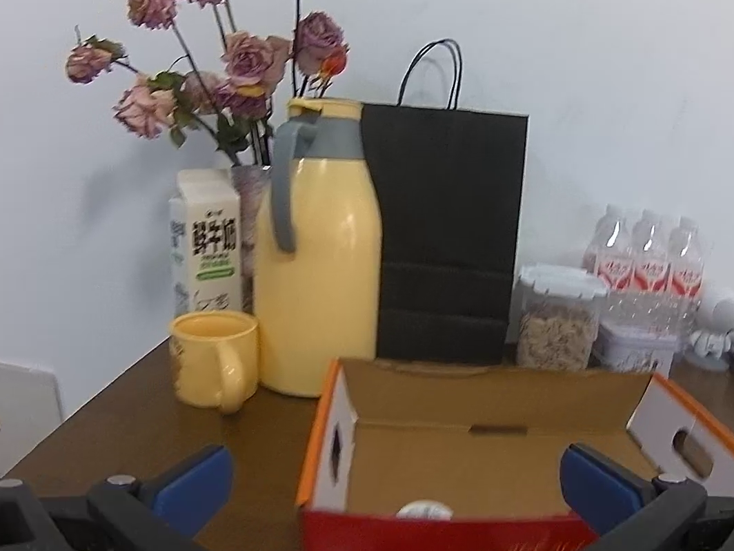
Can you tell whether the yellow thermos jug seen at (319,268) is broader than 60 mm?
yep
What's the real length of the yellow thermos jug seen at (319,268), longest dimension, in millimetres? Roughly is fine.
roughly 310 mm
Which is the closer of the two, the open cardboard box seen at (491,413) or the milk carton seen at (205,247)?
the open cardboard box
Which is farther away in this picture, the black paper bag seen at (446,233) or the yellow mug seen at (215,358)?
the black paper bag
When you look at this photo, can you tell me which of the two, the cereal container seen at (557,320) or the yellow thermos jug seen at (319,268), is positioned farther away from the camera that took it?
the cereal container
